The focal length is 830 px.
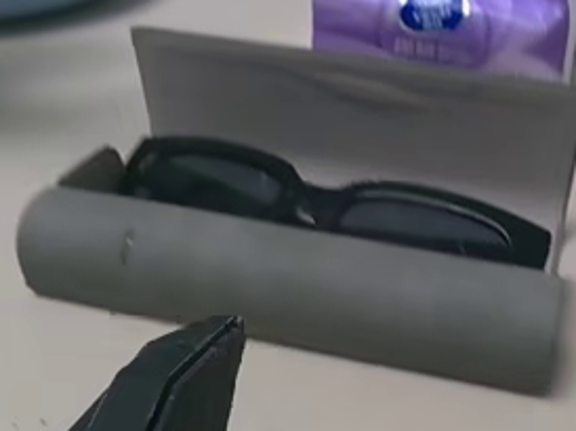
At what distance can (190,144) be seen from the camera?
272 millimetres

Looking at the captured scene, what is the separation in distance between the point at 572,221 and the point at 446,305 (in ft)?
0.319

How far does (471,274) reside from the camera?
208 mm

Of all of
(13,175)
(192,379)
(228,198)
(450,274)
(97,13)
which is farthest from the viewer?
(97,13)

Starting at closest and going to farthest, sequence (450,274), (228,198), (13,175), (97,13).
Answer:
(450,274) → (228,198) → (13,175) → (97,13)

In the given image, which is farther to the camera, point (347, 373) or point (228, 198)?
point (228, 198)

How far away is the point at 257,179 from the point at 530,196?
0.090m

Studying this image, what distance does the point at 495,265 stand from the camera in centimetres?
21.0

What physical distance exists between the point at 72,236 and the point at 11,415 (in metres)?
0.054

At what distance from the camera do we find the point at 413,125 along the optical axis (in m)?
0.273

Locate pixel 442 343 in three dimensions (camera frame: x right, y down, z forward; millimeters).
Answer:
(40, 33, 210)

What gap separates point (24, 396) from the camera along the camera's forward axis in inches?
8.28

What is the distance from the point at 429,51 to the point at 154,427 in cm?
29.7

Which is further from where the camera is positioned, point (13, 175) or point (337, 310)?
point (13, 175)

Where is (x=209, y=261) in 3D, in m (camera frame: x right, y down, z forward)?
(-0.021, 0.013, 0.226)

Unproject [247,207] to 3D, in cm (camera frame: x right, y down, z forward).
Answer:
(-1.2, -0.2, 25.4)

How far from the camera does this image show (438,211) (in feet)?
0.776

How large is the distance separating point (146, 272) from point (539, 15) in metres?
0.205

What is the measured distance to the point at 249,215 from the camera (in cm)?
25.3

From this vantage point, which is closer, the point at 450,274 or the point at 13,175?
the point at 450,274

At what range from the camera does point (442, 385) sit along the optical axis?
0.695ft

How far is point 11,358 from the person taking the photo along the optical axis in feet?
0.731
